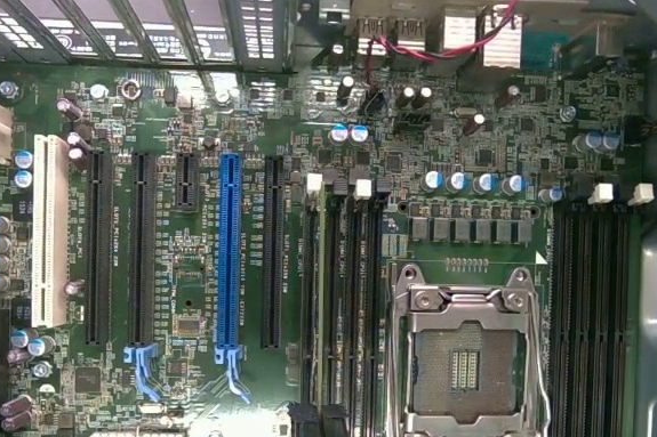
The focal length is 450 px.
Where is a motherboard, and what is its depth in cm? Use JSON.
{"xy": [253, 247], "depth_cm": 21.9}
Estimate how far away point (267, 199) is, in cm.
21.6
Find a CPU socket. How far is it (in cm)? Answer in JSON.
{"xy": [466, 395], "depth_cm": 22.2}
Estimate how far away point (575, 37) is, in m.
0.212
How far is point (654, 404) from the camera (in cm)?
22.2
